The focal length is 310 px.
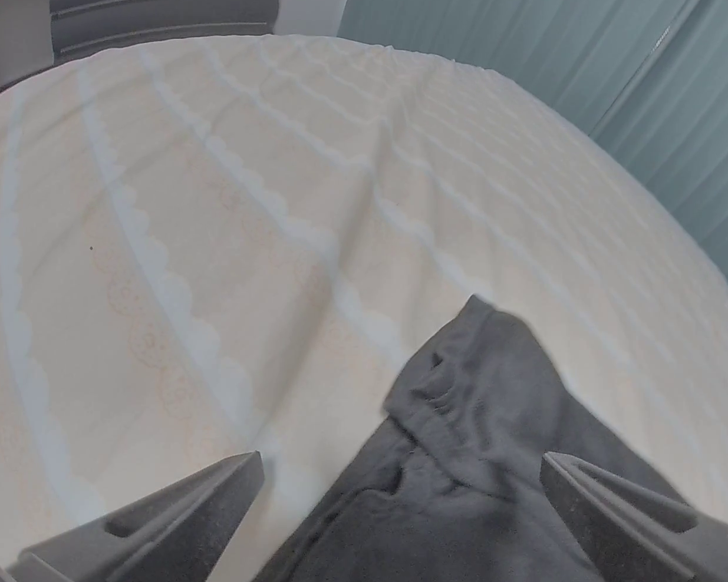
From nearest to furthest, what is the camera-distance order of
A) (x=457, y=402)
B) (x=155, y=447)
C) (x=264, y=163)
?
(x=155, y=447)
(x=457, y=402)
(x=264, y=163)

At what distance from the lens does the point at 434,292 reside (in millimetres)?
175

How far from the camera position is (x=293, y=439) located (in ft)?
0.36

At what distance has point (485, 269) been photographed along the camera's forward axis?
20.2 centimetres

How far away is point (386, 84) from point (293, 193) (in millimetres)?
305

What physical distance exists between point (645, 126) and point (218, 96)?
1.53 meters

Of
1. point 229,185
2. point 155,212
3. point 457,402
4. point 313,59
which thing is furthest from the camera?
point 313,59

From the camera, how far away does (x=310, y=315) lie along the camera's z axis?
0.14 metres

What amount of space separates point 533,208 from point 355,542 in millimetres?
327

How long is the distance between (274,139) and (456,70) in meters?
0.68

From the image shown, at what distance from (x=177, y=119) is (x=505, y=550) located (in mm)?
339

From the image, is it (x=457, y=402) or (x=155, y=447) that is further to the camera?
(x=457, y=402)

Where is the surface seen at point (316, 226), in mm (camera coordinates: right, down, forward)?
(-28, -37, 177)

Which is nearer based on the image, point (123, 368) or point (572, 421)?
point (123, 368)

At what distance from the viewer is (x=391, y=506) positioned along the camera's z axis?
0.10 m

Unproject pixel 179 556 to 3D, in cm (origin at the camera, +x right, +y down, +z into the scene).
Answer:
(-4.3, 5.7, 4.8)

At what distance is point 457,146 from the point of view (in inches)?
12.68

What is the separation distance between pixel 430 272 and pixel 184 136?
204 mm

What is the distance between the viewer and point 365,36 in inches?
64.30

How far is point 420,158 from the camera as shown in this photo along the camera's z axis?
0.27m

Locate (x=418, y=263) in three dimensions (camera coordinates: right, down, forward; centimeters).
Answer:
(3.3, -1.7, 18.5)

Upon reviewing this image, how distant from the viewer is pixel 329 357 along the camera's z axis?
0.441 feet
